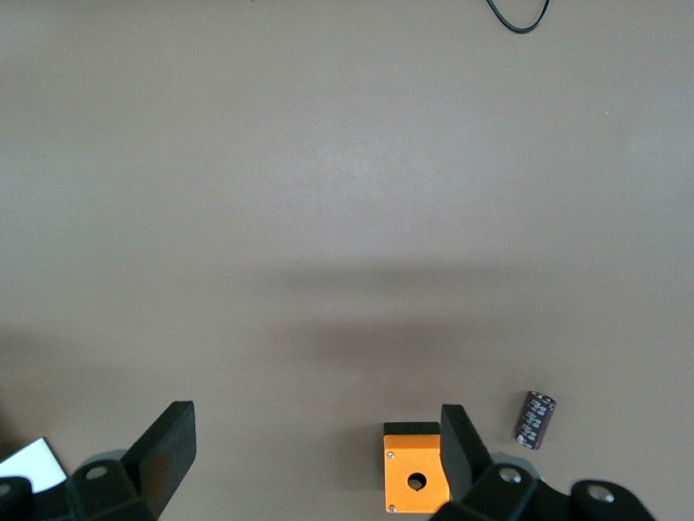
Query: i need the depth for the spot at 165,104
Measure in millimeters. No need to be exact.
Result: 499
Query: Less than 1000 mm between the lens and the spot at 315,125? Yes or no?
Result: Yes.
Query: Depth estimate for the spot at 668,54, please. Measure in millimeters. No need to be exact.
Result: 462
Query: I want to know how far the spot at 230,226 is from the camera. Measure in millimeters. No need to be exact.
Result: 512
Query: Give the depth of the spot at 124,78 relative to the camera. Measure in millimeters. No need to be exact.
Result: 498
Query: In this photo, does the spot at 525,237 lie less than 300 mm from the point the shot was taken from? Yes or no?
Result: No.
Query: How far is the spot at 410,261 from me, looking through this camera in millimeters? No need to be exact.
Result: 505
